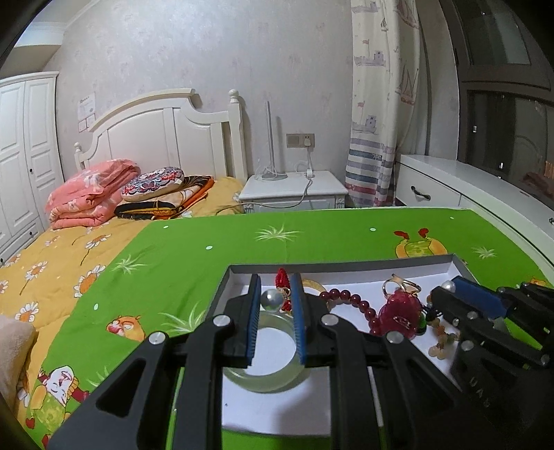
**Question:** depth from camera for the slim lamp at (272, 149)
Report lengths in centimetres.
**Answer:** about 123.5 centimetres

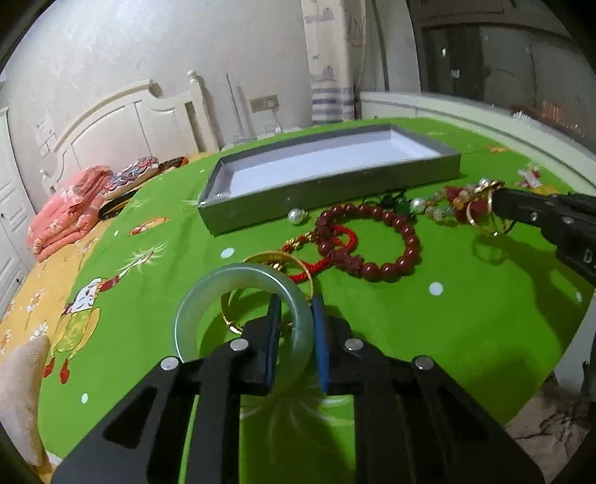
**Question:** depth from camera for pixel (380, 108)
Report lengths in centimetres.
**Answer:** about 74.5 centimetres

